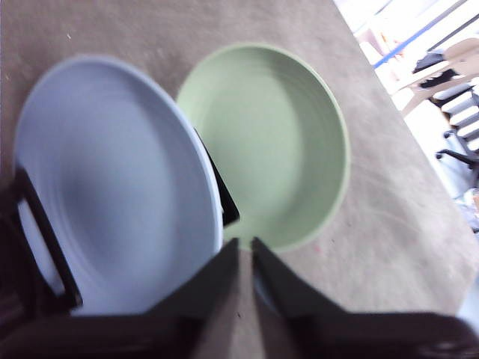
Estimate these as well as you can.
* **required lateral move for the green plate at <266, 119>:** right
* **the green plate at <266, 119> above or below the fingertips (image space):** above
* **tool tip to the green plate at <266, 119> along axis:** 24.0 centimeters
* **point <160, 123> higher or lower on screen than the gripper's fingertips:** higher
